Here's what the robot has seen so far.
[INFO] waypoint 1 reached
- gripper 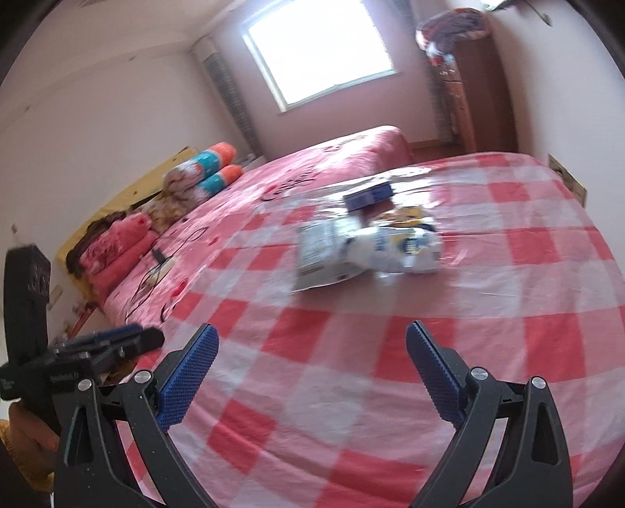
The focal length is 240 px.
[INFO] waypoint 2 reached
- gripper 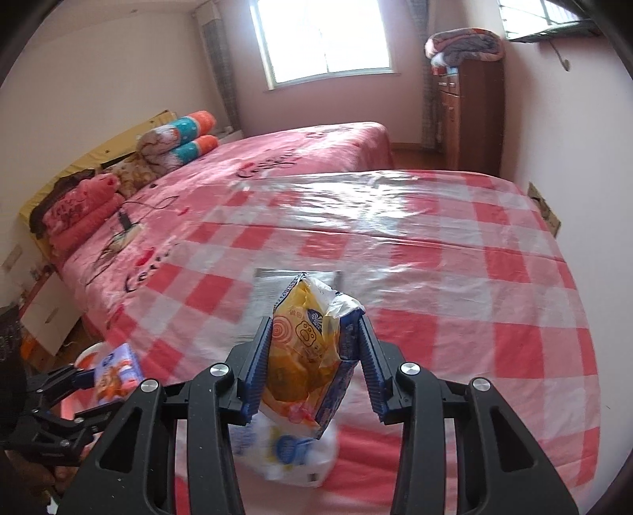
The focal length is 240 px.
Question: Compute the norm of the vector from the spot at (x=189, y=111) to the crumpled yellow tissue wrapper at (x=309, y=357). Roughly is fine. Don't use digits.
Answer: three hundred eleven centimetres

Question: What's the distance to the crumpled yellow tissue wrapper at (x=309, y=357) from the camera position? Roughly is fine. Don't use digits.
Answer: ten centimetres

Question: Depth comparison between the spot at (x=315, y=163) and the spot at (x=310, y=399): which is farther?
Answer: the spot at (x=315, y=163)

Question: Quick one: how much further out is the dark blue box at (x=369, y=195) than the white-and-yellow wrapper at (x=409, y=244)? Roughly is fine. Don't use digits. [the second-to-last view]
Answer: ten centimetres

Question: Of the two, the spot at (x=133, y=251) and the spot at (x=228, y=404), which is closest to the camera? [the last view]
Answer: the spot at (x=228, y=404)

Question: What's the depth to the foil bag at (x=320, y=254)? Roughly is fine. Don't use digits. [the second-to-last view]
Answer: twenty-six centimetres

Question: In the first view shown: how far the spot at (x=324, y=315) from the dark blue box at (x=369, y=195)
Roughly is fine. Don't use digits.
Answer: eighteen centimetres

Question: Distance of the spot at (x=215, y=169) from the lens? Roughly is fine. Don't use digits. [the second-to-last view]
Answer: one hundred ninety-two centimetres

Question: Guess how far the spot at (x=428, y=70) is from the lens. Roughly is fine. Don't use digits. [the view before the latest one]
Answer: one hundred fifty-seven centimetres

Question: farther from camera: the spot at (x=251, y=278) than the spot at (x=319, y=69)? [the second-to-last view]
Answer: nope

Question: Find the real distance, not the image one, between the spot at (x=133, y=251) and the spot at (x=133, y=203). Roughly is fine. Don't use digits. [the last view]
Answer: eighty-one centimetres

